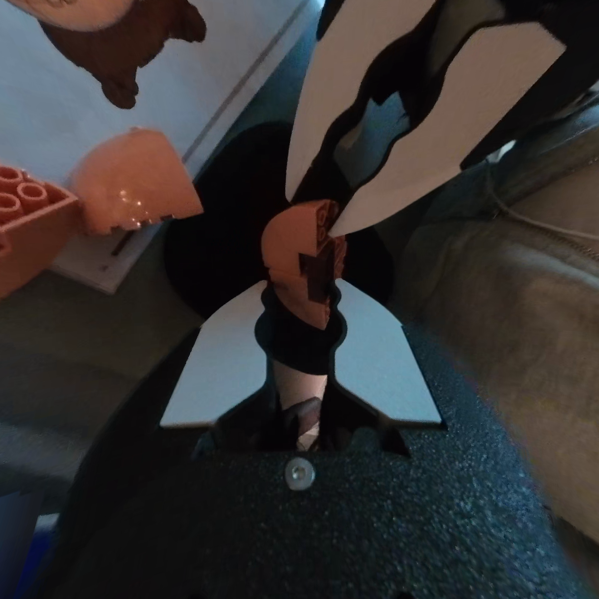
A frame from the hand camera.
Q: Quick one: depth of the spot at x=476, y=139?
A: The camera is 8.9 cm from the spot at x=476, y=139.
Q: Can you tell if the spot at x=315, y=270 is closer to the camera than the spot at x=322, y=449? (yes/no)
A: Yes.
Q: What's the depth of the spot at x=36, y=85 in this frame?
A: 8.7 cm from the camera.
Q: Does the spot at x=417, y=79 or the spot at x=321, y=180 sit farther from the camera?
A: The spot at x=321, y=180 is further.
Q: What's the distance from my viewpoint to the spot at x=100, y=46?
A: Estimated at 9.3 cm.
